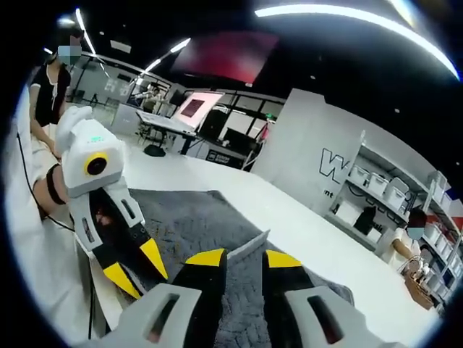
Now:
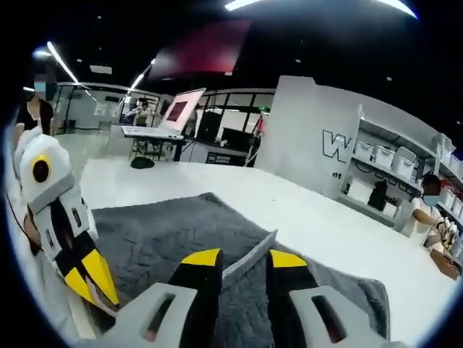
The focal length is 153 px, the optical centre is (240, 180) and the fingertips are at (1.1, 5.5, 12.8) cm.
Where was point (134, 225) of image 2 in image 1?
[155, 207]
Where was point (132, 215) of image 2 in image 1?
[153, 199]
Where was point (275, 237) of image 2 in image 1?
[267, 236]
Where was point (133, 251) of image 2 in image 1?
[159, 229]
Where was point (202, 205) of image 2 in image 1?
[210, 200]
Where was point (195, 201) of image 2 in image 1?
[204, 196]
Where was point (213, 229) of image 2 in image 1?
[219, 221]
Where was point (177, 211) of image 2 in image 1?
[190, 201]
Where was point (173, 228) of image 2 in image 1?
[188, 215]
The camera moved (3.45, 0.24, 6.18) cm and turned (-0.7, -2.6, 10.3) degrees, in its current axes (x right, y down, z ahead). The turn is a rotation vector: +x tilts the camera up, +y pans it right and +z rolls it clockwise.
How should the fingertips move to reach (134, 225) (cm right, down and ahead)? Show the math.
Match in image 1: (155, 207)
Lens distortion: too large to triangulate
Depth ~ 19.0 cm
Right of the camera ~ -16.6 cm
Down from the camera ~ 6.9 cm
From the fingertips = (right, down, depth) - fingertips = (-16.6, 6.9, 19.0) - (1.1, 5.5, 12.8) = (-17.7, 1.4, 6.2) cm
Between the fingers? no
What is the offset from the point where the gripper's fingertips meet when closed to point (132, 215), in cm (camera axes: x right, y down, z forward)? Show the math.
Match in image 1: (153, 199)
Lens distortion: too large to triangulate
Depth ~ 21.0 cm
Right of the camera ~ -18.4 cm
Down from the camera ~ 6.0 cm
From the fingertips = (right, down, depth) - fingertips = (-18.4, 6.0, 21.0) - (1.1, 5.5, 12.8) = (-19.5, 0.5, 8.2) cm
Between the fingers? no
